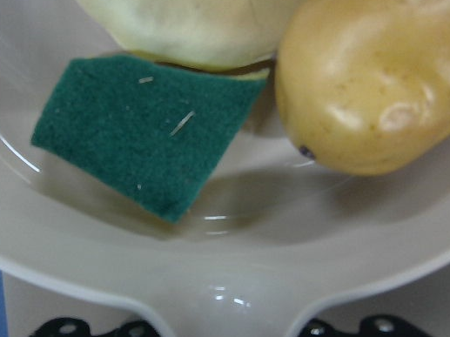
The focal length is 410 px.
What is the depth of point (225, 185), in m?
0.174
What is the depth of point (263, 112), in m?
0.168
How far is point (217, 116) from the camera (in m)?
0.150
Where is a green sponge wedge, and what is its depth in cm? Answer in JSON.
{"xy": [148, 126], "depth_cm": 15.0}
